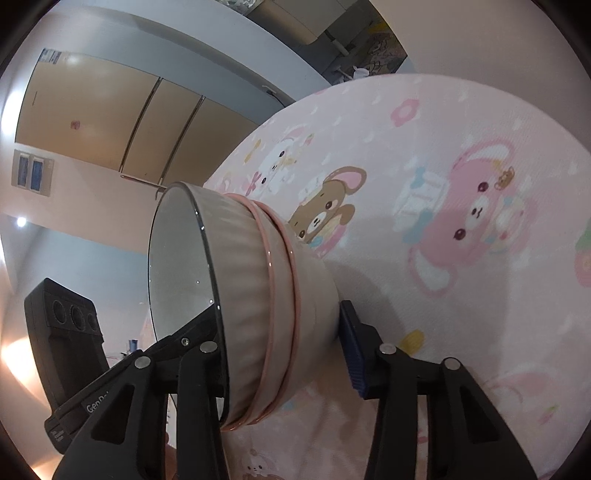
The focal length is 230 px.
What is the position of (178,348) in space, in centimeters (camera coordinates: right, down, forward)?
(-5.2, 4.6, 8.5)

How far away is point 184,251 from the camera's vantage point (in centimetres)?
12.8

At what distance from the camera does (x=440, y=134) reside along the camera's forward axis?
11.5cm

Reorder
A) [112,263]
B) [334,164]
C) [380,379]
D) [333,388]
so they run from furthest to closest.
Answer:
[112,263] → [334,164] → [333,388] → [380,379]

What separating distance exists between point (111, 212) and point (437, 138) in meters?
2.011

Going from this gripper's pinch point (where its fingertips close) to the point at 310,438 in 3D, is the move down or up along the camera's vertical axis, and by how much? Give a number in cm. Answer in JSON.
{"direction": "down", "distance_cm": 11.1}

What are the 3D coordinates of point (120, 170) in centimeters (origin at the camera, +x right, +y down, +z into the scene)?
(-90.2, -39.2, 86.8)

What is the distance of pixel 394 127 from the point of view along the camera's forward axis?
142 millimetres

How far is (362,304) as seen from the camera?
0.134 m

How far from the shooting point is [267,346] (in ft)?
0.229

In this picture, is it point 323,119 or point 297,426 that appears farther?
point 323,119

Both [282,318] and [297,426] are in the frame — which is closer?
[282,318]

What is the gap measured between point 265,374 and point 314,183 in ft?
0.513

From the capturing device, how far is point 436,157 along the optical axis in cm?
11.6

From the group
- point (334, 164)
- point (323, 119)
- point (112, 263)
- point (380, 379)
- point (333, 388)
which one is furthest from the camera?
point (112, 263)

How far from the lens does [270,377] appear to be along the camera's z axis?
70 mm

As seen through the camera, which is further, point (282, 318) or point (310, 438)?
point (310, 438)

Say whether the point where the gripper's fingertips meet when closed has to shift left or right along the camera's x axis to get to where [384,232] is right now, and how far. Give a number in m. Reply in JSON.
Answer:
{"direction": "right", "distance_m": 0.055}

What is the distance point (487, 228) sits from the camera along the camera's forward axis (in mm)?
88

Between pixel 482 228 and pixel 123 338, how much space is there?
3.137 metres

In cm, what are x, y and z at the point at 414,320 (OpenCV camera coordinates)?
(6.6, 4.1, 10.8)

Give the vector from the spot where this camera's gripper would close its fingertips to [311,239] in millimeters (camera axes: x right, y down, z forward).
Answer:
(12, -42, 46)

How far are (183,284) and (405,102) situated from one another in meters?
0.213

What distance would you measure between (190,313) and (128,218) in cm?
187.0

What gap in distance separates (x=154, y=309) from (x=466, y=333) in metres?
0.190

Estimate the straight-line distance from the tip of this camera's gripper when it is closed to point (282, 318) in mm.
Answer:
56

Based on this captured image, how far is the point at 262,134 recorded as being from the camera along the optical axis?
0.282 metres
